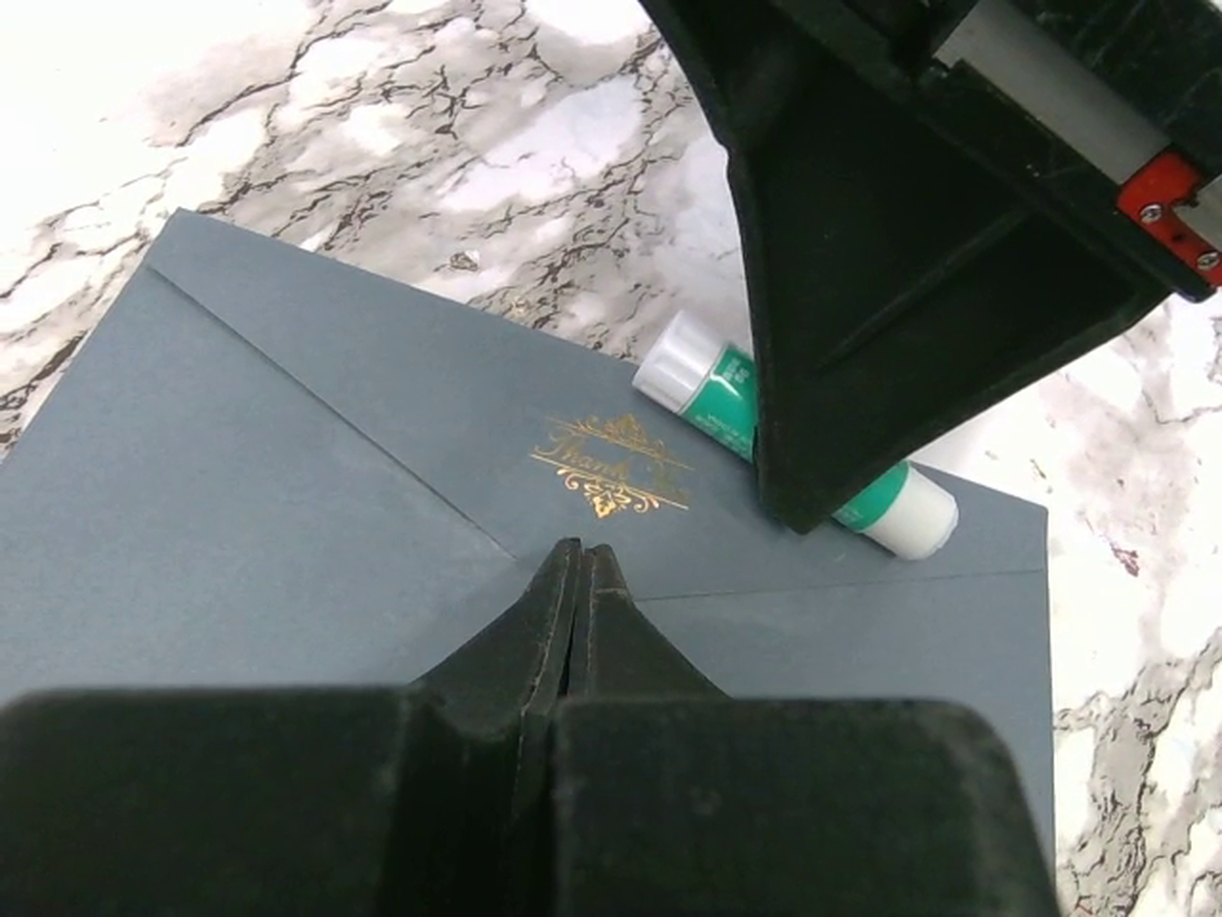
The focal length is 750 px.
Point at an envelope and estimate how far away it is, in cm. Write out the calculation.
Location: (298, 469)
Endpoints: (17, 446), (1045, 591)
Apparent span = sqrt((1045 - 17)**2 + (591 - 446)**2) = 1038 px
Real span ~ 22.2 cm
Depth = focal length * real span / apparent span = 750 * 22.2 / 1038 = 16.0 cm
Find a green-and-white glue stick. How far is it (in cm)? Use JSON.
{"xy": [694, 373], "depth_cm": 15.4}
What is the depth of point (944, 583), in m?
0.17
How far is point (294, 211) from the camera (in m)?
0.17
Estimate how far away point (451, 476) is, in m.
0.16
